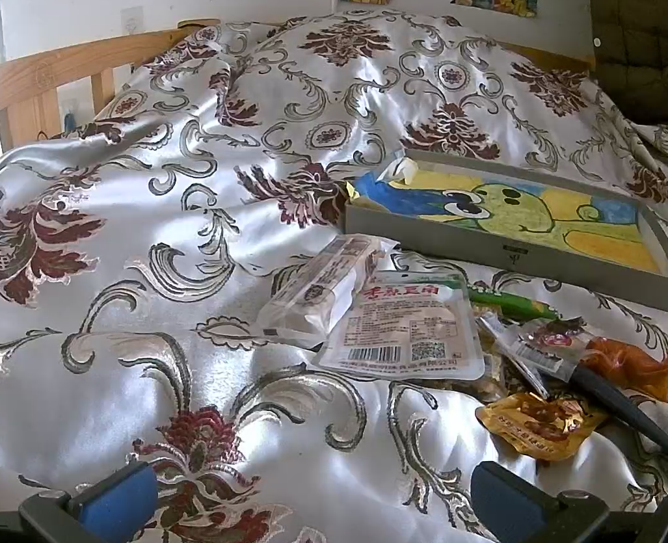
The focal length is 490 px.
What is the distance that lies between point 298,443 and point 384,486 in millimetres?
50

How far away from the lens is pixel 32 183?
40.5 centimetres

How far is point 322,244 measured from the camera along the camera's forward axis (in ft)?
1.48

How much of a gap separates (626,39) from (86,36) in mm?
1382

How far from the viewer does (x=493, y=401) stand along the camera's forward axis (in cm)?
28.7

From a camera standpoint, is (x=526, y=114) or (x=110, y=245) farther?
(x=526, y=114)

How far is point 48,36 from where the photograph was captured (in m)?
1.16

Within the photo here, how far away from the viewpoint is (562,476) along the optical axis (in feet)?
0.80

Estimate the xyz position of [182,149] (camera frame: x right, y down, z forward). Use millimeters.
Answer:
(-160, -134, 496)

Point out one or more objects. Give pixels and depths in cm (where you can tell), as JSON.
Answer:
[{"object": "clear packet", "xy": [322, 291]}, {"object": "white labelled pouch", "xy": [406, 327], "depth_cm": 31.5}, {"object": "gold packet", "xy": [536, 424], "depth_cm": 26.7}, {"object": "shallow grey tray", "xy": [497, 252], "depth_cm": 43.6}, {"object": "orange packet", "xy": [634, 363], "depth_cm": 30.6}]

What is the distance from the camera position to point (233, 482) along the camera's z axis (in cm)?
21.1

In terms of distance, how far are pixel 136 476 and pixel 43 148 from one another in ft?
1.56

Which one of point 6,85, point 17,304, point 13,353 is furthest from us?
point 6,85

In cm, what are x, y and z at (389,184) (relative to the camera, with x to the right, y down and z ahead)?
(7.2, -11.3, 61.9)

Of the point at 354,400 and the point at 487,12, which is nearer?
the point at 354,400

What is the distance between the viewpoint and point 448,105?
2.495 feet

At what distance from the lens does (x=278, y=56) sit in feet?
2.67

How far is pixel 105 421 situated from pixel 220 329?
4.57 inches
